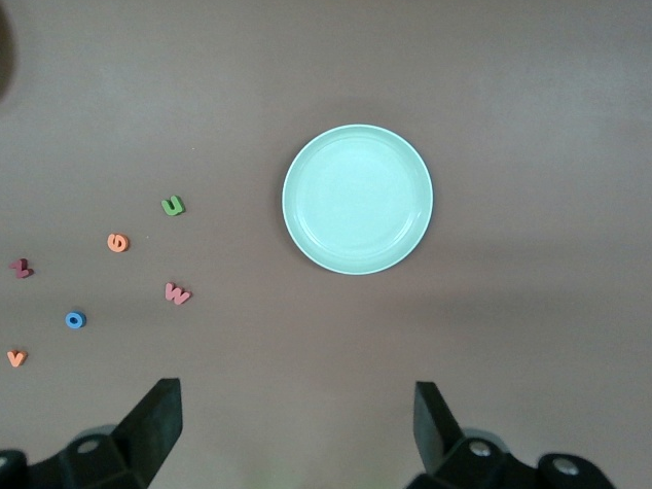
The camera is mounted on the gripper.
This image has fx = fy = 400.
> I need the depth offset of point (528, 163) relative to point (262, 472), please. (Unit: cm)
Roughly -10.8 centimeters
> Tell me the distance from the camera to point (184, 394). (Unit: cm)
Roughly 61.5 centimeters
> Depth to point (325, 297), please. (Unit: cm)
Roughly 57.9 centimeters
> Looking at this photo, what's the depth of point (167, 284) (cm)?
Roughly 57.3 centimeters
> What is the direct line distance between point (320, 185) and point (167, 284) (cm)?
Roughly 26.3 centimeters
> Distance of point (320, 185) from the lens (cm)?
Roughly 54.1 centimeters
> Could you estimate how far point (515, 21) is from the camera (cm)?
Roughly 49.8 centimeters
